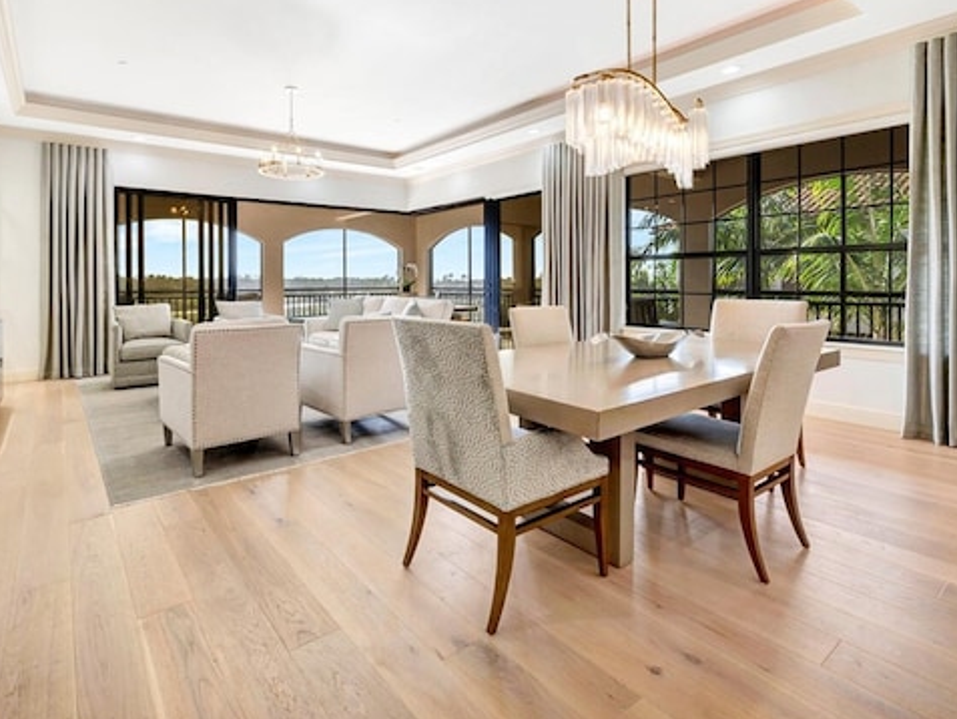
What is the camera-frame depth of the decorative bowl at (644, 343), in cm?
255.1
